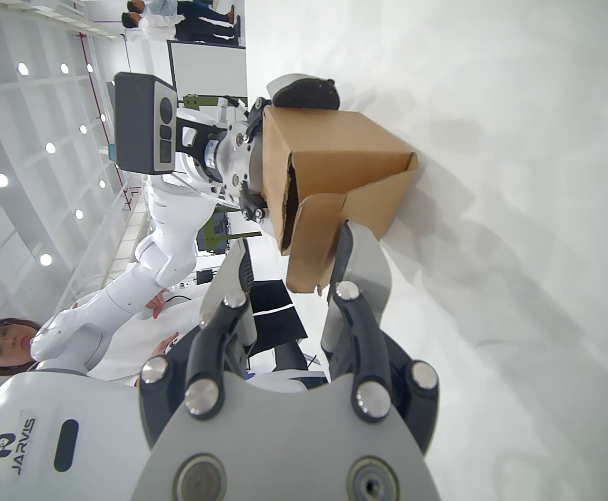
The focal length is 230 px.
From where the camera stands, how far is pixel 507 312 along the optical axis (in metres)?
0.104

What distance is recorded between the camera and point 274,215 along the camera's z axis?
0.572 ft

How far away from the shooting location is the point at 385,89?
15.6 centimetres

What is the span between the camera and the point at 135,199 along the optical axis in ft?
19.219

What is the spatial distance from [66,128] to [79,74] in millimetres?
1423

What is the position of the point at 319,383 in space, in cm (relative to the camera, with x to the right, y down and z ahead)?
(5.6, 38.6, 56.6)

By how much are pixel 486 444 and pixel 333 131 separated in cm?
21.7

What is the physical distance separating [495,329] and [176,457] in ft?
0.479

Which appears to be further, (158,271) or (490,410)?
(158,271)

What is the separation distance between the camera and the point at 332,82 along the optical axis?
0.167m

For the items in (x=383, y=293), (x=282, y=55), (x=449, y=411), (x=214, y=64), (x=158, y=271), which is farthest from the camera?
(x=214, y=64)

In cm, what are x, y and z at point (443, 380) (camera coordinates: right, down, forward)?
(10.1, 10.1, 14.5)

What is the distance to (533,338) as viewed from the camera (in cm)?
9.3

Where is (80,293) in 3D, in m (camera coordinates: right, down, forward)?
(-4.367, 1.189, 4.240)

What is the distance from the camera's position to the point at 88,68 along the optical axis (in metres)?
4.773

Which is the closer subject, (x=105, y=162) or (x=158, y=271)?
(x=158, y=271)

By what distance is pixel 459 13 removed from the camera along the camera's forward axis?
0.100 m

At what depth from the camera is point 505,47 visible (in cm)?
8.6

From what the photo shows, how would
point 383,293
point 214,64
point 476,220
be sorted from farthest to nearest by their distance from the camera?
point 214,64, point 476,220, point 383,293

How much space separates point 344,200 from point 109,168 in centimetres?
751.7

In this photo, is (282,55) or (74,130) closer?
(282,55)

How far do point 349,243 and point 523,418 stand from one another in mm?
129

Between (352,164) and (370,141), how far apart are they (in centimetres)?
2.5
